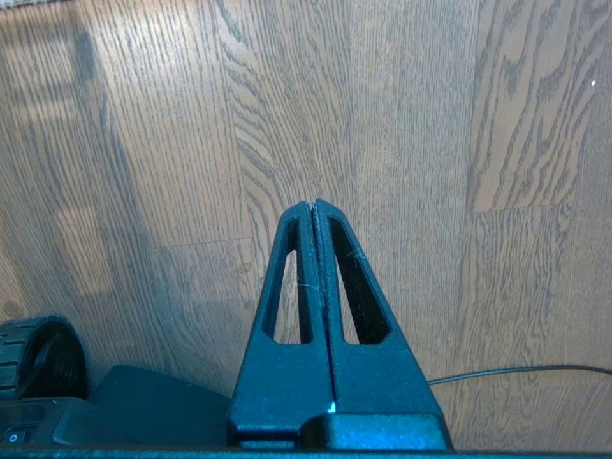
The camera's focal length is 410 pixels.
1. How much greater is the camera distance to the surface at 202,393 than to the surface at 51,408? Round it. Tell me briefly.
My estimate is 17 cm.
